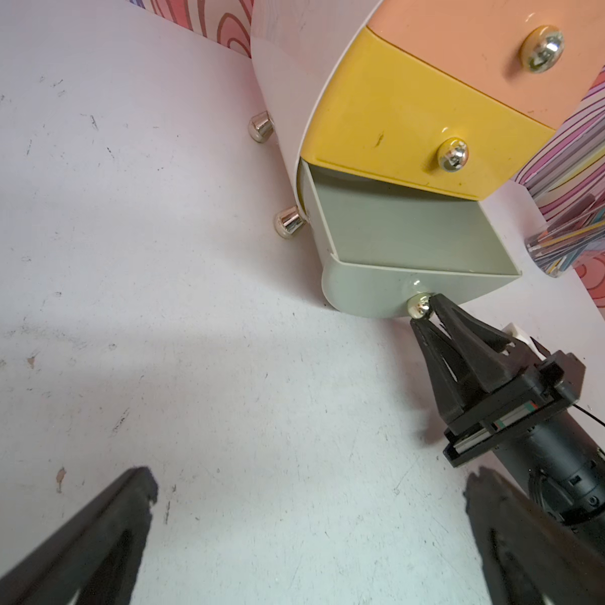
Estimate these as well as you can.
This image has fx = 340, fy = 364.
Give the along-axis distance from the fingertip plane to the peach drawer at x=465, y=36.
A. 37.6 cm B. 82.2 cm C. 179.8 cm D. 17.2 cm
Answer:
D
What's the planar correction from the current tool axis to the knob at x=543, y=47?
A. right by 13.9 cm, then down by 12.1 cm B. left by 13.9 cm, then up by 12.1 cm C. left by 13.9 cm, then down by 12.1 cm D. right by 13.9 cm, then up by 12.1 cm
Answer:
D
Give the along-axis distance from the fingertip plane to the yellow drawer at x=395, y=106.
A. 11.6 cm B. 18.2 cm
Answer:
B
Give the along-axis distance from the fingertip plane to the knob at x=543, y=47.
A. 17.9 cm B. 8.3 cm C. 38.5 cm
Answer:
A
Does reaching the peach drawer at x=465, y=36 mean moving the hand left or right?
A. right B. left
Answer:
A
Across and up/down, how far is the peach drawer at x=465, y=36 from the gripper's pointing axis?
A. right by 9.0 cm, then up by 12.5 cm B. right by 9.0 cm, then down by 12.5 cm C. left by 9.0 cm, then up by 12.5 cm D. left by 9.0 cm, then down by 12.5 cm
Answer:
A
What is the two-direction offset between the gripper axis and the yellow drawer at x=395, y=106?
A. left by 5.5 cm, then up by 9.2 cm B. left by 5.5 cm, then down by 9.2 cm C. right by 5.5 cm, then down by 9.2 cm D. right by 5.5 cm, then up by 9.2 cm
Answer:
D
